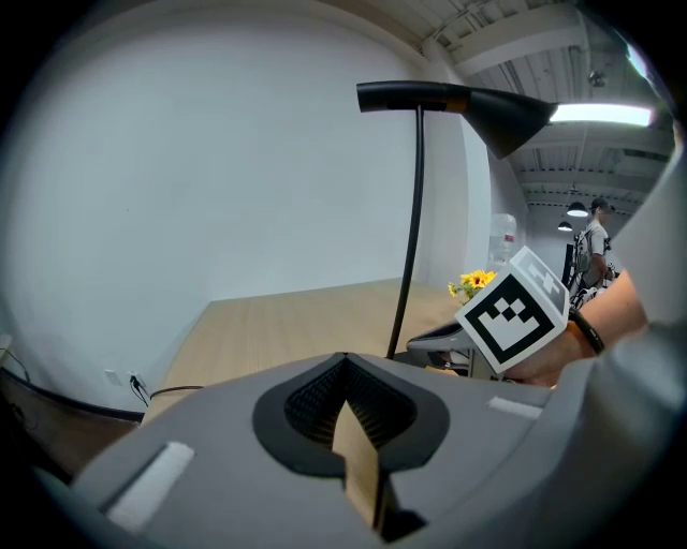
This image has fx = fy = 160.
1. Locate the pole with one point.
x=414, y=214
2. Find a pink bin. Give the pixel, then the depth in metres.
not in frame
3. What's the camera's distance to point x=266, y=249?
approximately 0.590 m
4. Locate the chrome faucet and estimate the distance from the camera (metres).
not found
